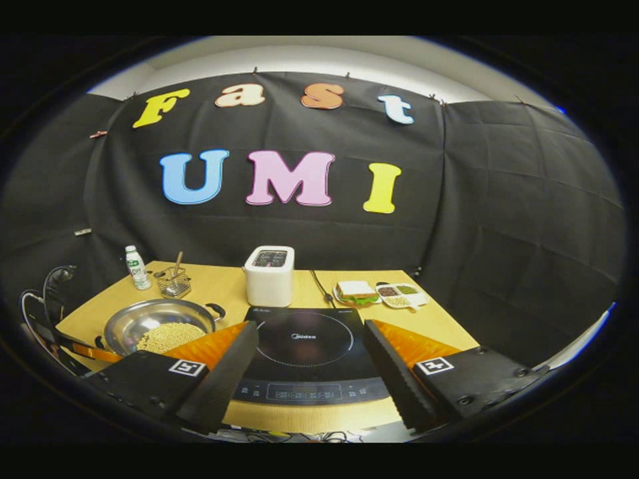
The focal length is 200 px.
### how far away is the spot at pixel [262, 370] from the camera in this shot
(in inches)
10.4 inches

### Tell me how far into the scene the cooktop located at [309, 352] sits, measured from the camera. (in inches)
12.8 inches

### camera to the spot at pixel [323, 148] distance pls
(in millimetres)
765 millimetres

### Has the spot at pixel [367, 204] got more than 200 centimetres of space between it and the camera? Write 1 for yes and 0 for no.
0

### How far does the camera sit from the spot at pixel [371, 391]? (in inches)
8.7 inches

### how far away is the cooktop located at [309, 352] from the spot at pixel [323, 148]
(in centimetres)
81.2 centimetres

